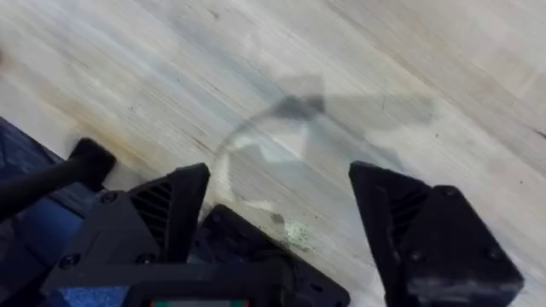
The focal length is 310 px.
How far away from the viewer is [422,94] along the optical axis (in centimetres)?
33.2

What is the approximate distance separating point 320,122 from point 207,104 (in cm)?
12.6

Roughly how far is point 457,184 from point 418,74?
13.2cm

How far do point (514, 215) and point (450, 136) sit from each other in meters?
0.122

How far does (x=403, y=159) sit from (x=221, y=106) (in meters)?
0.211

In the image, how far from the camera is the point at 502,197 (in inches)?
13.76

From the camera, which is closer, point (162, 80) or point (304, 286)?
point (162, 80)

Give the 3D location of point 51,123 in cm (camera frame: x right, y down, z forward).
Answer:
(-26.0, -3.0, 36.0)

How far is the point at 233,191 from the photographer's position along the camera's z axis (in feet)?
1.198

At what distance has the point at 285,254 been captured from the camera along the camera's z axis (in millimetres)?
368

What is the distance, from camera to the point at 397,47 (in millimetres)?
324

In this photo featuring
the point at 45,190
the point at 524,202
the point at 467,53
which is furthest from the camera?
the point at 524,202

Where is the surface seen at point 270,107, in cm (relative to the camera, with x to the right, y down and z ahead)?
(-0.7, -4.6, 34.3)

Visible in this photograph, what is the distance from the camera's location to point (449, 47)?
32.1 centimetres

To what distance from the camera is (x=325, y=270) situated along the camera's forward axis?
1.243 ft

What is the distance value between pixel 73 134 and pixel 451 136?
0.426 metres

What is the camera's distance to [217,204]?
36.7cm

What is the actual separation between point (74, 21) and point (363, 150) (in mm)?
345

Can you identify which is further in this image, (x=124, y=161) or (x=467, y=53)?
(x=124, y=161)

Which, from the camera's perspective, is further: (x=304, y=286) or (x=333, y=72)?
(x=304, y=286)

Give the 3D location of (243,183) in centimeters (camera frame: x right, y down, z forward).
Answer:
(-3.9, 4.1, 36.3)

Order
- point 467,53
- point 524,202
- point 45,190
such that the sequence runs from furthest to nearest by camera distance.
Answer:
point 524,202 → point 467,53 → point 45,190

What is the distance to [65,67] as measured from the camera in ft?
1.137
